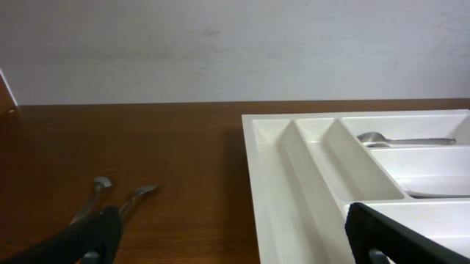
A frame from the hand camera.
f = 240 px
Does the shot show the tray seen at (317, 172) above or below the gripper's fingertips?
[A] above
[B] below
A
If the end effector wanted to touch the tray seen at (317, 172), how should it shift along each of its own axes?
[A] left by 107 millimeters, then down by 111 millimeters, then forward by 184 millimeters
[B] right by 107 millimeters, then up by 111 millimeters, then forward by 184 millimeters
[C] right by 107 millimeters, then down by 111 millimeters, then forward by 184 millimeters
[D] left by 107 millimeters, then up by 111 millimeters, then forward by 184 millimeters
C
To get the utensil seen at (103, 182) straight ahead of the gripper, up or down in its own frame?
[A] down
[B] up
A
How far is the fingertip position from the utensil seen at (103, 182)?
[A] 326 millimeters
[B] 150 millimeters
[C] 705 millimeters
A
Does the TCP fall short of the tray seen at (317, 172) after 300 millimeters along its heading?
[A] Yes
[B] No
B
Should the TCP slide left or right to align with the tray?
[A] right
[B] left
A
